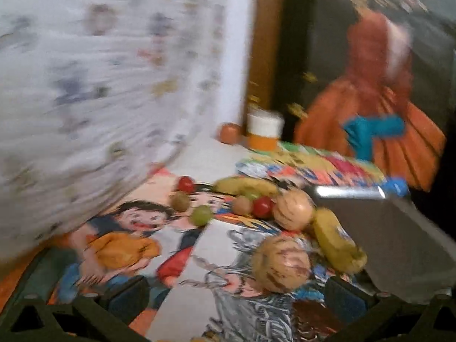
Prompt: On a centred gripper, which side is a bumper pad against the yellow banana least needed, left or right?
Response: Left.

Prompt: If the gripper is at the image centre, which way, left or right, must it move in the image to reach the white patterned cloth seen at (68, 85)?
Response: Left.

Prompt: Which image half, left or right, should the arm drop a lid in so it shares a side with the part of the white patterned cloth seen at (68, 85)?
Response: Left.

